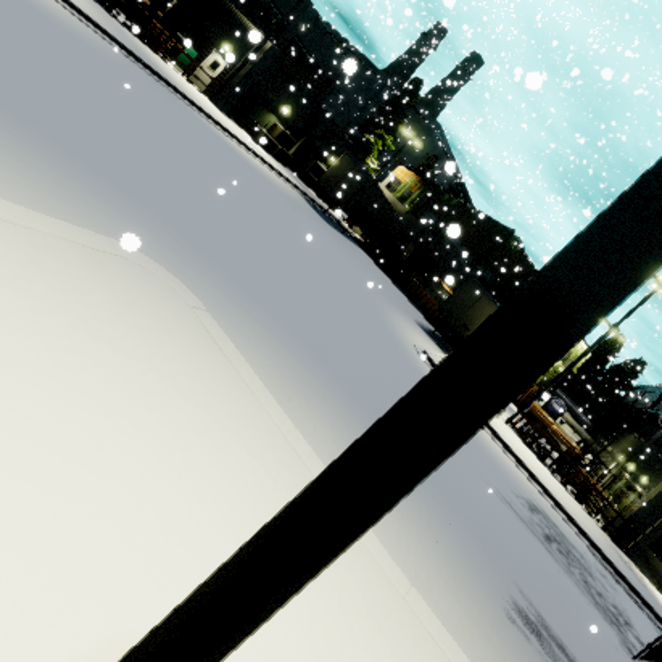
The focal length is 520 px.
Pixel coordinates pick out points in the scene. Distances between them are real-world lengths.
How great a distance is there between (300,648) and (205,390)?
2658 mm

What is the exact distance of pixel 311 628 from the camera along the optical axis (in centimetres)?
414

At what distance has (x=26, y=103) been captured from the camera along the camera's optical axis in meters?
8.85

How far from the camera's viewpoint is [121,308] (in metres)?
5.65

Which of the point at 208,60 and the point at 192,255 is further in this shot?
the point at 208,60

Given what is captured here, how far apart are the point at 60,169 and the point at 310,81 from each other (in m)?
42.4

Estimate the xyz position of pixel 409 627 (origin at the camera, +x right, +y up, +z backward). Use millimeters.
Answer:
(809, -2923, -5156)

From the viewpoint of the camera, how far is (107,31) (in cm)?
2007

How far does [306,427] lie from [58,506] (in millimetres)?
4427

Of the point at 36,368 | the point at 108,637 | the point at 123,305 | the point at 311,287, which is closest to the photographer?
the point at 108,637

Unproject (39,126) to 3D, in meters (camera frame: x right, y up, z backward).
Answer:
(-4.48, 3.22, -8.52)

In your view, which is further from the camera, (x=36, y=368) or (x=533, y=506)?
(x=533, y=506)

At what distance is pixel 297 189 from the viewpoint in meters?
34.4

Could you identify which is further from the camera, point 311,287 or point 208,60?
point 208,60

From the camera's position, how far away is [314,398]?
28.4 ft

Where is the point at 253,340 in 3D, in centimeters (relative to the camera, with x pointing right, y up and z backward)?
(-120, -14, -854)

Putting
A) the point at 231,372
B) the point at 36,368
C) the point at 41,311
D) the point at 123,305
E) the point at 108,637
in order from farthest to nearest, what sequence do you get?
1. the point at 231,372
2. the point at 123,305
3. the point at 41,311
4. the point at 36,368
5. the point at 108,637

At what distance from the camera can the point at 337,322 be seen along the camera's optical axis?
1417 centimetres

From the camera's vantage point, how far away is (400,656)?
15.4 feet

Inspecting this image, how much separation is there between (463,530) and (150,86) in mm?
19115

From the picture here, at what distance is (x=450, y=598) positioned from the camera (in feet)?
22.7

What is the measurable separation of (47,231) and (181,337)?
170 cm

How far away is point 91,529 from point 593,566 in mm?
17461
